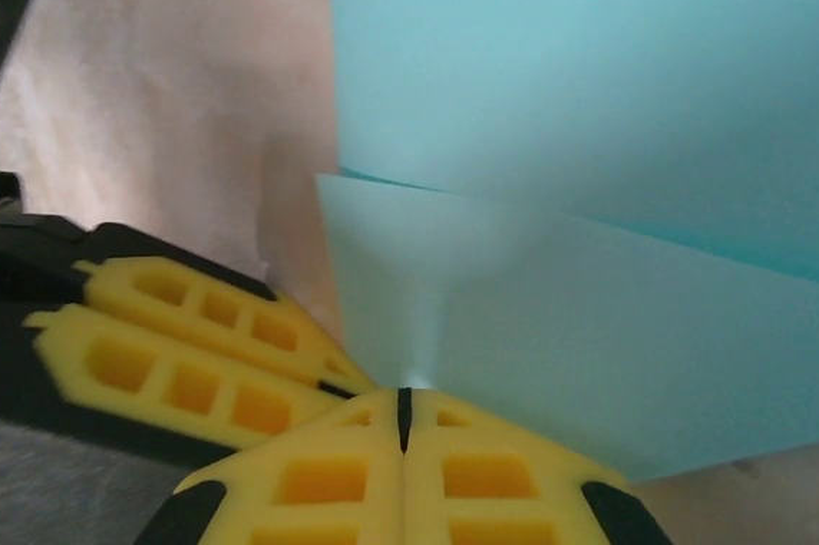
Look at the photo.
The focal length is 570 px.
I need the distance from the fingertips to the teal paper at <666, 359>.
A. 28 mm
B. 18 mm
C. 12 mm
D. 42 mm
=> D
